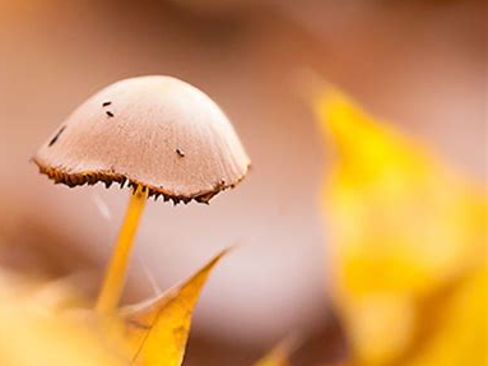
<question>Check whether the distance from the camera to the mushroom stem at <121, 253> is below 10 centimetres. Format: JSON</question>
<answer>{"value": false}</answer>
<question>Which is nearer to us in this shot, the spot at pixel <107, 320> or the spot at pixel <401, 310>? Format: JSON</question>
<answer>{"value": "spot at pixel <107, 320>"}</answer>
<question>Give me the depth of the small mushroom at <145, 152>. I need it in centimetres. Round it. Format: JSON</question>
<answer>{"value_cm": 16}</answer>
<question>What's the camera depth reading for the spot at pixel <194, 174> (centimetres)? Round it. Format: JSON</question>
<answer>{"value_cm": 16}</answer>
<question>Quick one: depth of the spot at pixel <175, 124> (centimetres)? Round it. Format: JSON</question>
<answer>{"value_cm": 17}</answer>
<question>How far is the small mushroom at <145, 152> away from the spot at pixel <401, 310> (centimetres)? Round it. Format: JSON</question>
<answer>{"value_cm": 7}</answer>
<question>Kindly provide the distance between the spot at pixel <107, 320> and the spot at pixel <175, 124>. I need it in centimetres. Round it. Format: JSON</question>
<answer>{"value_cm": 2}</answer>
